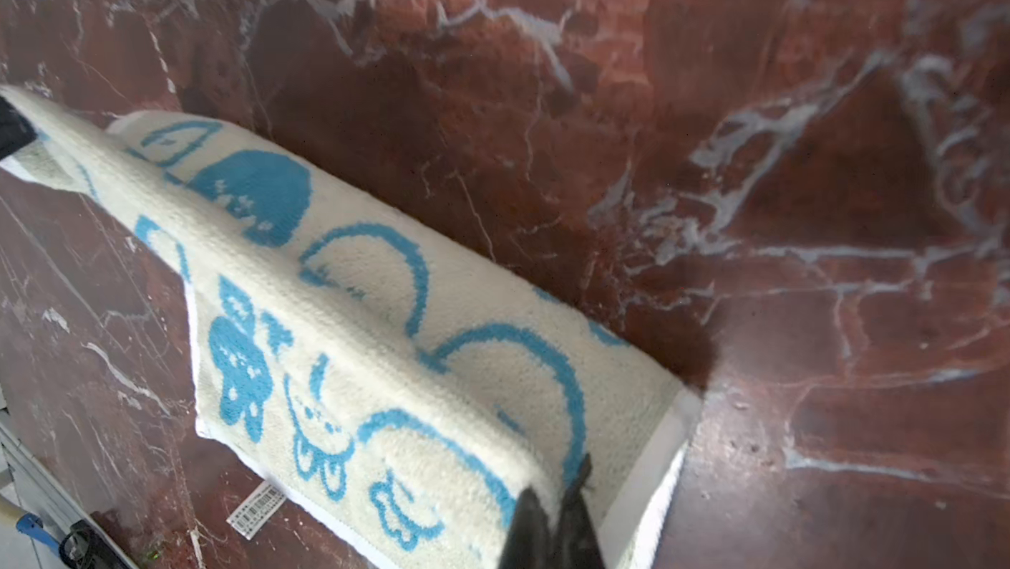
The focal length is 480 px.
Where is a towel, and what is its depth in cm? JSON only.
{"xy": [406, 386], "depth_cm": 10.4}
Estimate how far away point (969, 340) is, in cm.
10.8
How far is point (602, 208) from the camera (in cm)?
14.3
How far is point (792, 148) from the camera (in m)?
0.12
